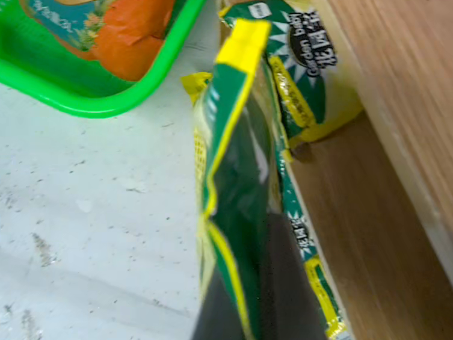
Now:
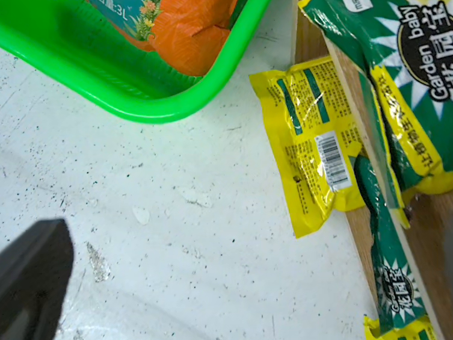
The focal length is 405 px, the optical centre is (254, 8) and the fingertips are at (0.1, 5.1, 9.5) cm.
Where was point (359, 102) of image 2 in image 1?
[258, 80]
